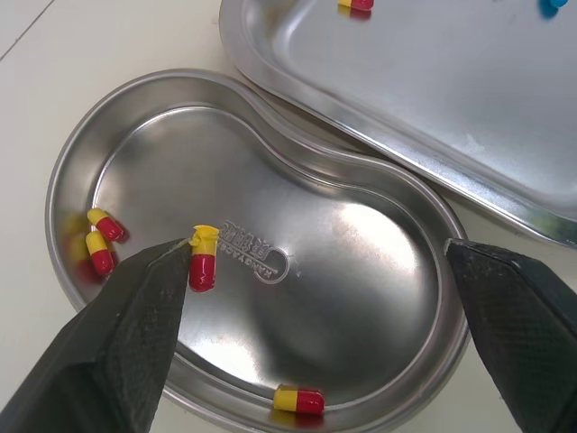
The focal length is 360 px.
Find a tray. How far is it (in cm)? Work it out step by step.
Position in the image: (334, 298)
Edge pixels: (56, 163), (451, 370)
Size in the image = sqrt((451 - 56)**2 + (370 - 163)**2) = 446 px
Physical size ~ 17.3 cm
Distance from the camera = focal length * physical size / size in the image = 360 * 17.3 / 446 = 14.0 cm
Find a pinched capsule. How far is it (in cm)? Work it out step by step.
Position in the image: (291, 399)
Edge pixels: (274, 396), (324, 404)
Size in the image = sqrt((324 - 274)**2 + (404 - 396)**2) = 51 px
Physical size ~ 1.9 cm
Distance from the camera = focal length * physical size / size in the image = 360 * 1.9 / 51 = 13.4 cm
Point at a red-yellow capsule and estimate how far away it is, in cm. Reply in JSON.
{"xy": [103, 262], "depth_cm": 15.1}
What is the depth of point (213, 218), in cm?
16.4
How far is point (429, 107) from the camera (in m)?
0.170
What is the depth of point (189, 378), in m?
0.135
